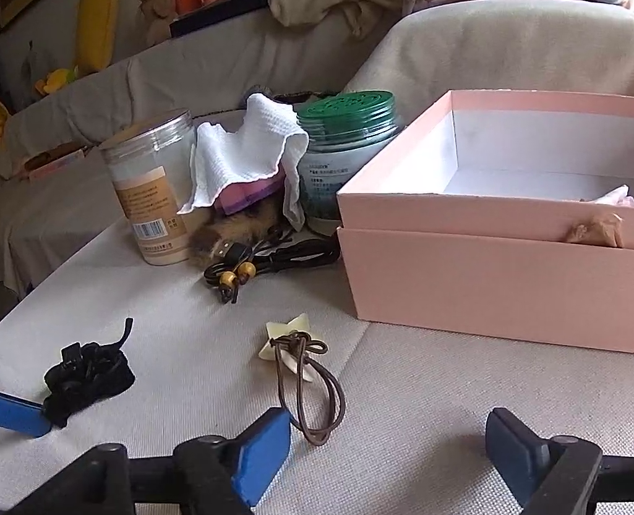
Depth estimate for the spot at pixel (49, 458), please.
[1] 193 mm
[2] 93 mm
1
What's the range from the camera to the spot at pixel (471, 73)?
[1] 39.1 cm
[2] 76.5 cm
1
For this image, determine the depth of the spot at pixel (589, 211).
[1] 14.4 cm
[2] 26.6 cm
1
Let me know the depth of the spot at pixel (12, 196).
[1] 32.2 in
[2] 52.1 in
2
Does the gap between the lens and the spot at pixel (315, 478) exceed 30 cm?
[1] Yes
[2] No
2
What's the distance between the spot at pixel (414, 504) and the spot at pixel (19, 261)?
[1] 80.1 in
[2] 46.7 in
2
